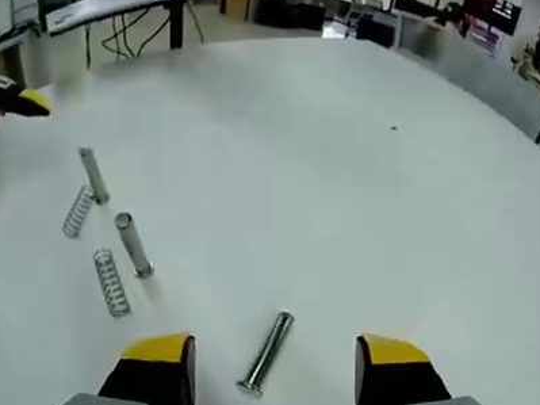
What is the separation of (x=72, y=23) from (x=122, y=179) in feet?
1.039

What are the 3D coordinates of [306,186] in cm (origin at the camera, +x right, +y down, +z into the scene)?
(3.6, -1.6, 28.1)

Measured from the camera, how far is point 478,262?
235 millimetres

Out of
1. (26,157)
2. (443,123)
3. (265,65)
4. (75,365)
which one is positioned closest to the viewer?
(75,365)

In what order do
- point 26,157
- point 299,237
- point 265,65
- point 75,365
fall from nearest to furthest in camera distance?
point 75,365 → point 299,237 → point 26,157 → point 265,65

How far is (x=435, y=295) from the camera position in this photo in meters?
0.204

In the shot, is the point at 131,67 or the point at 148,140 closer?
the point at 148,140

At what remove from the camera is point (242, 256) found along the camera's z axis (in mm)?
214

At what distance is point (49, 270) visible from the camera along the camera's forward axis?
17.7 centimetres

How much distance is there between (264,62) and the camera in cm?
55.2

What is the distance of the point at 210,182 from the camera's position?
0.886 feet

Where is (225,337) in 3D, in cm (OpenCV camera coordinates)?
(-2.8, 8.6, 16.7)

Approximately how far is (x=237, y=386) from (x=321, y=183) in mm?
205

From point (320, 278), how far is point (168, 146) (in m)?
0.216

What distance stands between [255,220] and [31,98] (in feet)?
0.919

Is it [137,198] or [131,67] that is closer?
[137,198]

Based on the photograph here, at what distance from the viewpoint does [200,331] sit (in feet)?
0.552

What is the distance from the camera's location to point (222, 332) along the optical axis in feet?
0.556

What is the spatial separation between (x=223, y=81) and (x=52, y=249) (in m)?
0.373

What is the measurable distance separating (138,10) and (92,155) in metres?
0.353

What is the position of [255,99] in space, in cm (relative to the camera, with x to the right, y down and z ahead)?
(-2.2, -15.5, 41.3)

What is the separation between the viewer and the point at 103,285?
0.588 feet

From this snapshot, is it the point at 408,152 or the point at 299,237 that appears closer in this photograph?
the point at 299,237
